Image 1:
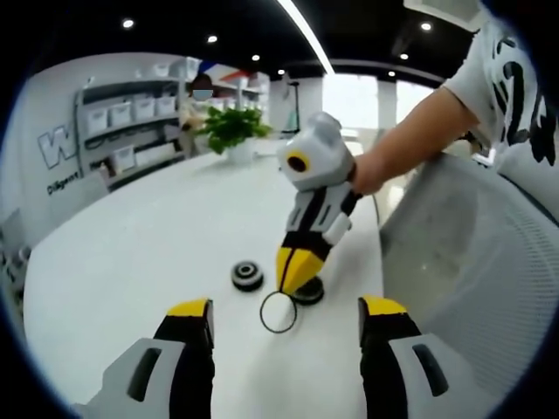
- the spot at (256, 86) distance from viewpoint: 148.3 inches.
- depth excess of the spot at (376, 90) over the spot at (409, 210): 134.4 inches.
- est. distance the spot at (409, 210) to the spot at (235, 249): 12.5 inches.
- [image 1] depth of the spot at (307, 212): 8.5 inches.
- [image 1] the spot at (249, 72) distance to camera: 138.6 inches.
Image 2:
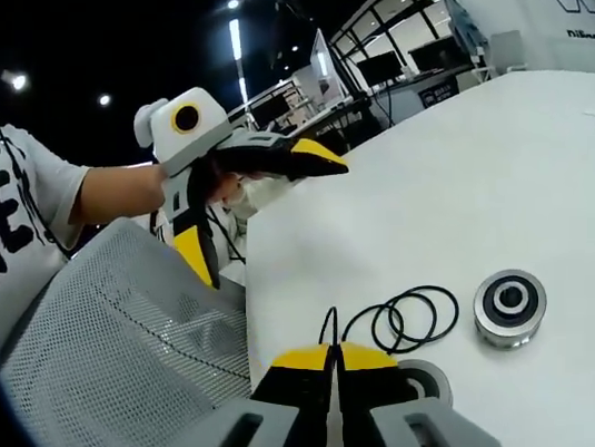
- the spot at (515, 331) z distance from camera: 2.5 inches.
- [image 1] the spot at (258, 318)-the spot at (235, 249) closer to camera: The spot at (258, 318).
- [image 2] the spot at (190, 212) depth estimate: 6.6 inches.
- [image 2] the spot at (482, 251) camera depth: 5.0 inches.
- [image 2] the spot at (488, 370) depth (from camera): 2.7 inches.
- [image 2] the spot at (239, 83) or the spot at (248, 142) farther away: The spot at (239, 83).
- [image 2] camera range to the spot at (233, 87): 164.0 inches.
